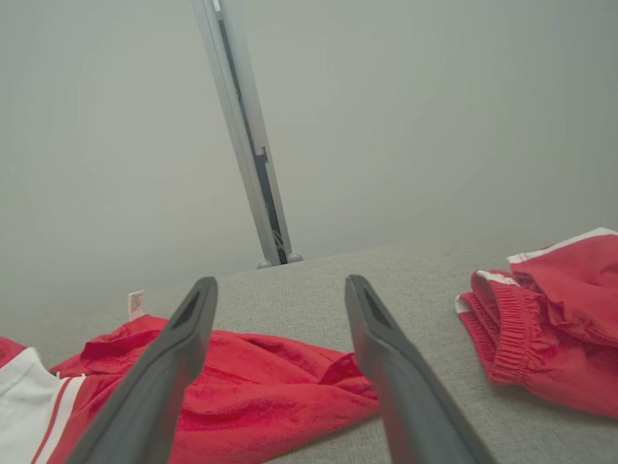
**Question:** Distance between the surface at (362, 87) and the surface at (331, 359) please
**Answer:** Approx. 554 mm

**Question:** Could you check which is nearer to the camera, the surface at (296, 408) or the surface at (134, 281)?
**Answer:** The surface at (296, 408)

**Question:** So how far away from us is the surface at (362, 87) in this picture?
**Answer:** Approx. 644 mm

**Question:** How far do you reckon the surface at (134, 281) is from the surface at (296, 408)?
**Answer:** Approx. 691 mm

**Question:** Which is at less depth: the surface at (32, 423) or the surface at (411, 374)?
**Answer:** The surface at (411, 374)

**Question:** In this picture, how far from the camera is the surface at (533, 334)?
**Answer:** Approx. 210 mm

